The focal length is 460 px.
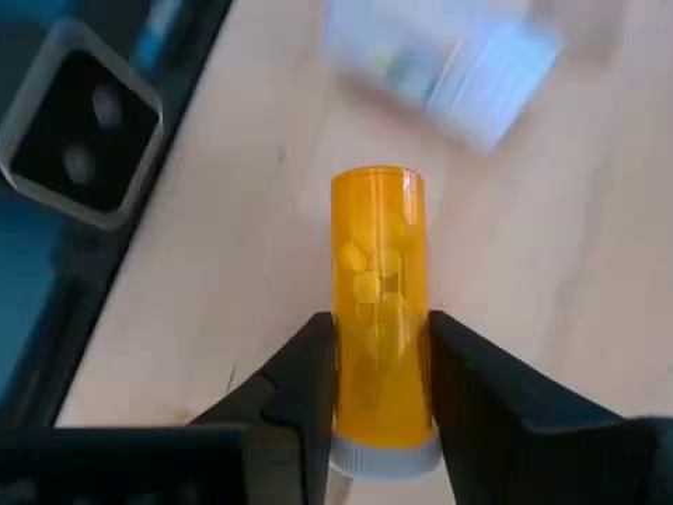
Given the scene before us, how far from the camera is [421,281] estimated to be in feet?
0.322

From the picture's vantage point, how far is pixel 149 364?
142 mm

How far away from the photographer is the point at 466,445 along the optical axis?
7.5 cm

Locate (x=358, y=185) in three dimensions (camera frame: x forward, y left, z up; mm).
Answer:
(100, -5, 15)

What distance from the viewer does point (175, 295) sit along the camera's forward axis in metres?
0.146

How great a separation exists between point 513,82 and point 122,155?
0.114 meters

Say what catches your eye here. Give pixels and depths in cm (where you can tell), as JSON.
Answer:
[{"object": "orange bottle", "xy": [375, 267], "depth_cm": 9.5}, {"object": "clear bottle", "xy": [443, 56]}]

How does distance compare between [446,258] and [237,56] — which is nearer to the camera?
[446,258]

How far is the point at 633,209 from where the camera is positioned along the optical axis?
128mm

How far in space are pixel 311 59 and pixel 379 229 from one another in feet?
0.290

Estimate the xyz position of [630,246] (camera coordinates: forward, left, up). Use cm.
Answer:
(12.6, -8.2, 0.2)

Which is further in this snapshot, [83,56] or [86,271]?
[86,271]

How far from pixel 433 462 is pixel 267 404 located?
4.6cm

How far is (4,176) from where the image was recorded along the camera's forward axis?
0.355 feet

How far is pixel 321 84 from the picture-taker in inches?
6.08

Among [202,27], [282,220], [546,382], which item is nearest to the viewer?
[546,382]

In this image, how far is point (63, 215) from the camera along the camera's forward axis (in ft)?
0.409

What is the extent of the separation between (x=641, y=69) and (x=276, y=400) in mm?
147
